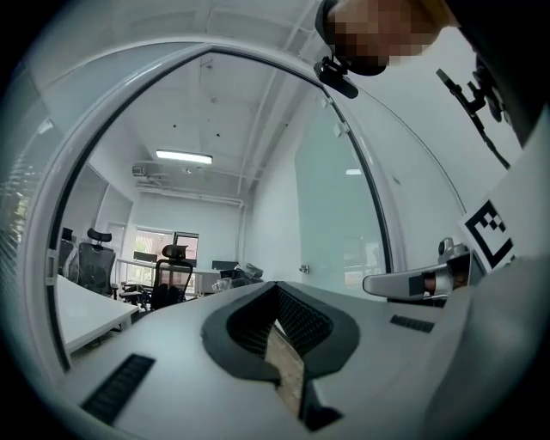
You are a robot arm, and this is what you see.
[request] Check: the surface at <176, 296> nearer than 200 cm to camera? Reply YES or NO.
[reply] YES.
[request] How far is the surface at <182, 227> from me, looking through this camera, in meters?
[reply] I'd estimate 3.452 m.
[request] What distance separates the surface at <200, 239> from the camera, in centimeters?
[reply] The depth is 355.9 cm.
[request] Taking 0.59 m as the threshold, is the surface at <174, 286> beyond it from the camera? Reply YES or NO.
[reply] YES.
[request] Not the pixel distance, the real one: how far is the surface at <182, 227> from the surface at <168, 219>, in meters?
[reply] My estimate is 0.551 m.
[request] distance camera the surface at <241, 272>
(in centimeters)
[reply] Around 202.0 cm.
